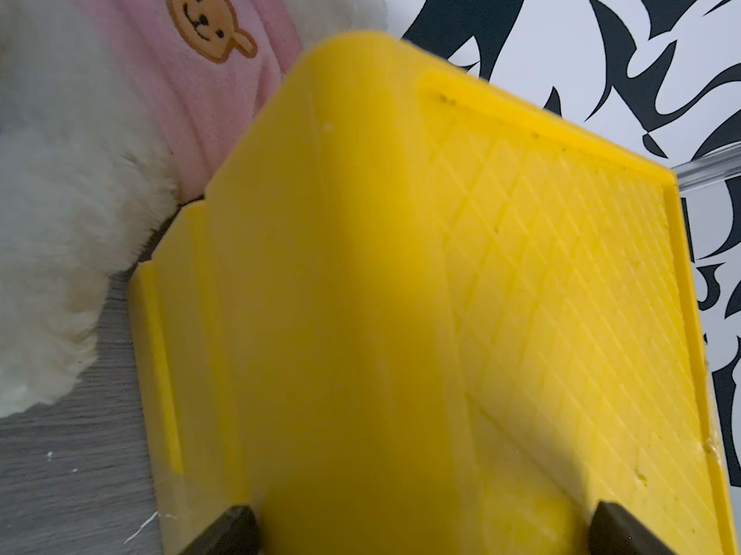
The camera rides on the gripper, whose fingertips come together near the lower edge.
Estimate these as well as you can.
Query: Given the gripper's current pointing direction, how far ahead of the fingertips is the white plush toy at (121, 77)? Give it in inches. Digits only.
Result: 4.7
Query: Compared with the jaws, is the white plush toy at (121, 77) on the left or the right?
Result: left
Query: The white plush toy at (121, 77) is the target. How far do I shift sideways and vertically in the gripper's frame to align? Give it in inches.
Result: left by 4.8, up by 3.8
